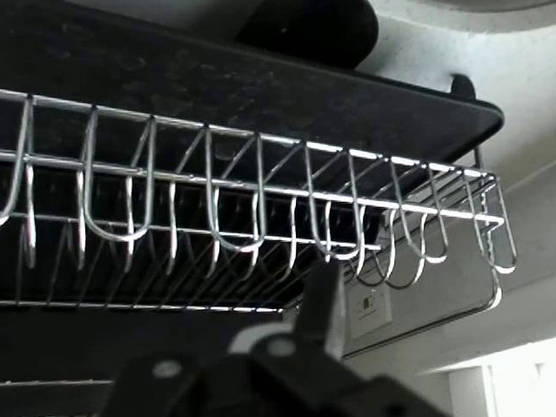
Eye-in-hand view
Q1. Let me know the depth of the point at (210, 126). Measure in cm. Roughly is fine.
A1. 34 cm

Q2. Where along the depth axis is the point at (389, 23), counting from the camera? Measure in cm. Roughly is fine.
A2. 40 cm

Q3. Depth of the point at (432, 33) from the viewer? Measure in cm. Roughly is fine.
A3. 40 cm

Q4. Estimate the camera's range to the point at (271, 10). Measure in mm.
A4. 359 mm

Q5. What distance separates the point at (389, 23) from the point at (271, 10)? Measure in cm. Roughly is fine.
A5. 8 cm

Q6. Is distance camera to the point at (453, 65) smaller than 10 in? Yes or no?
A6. No

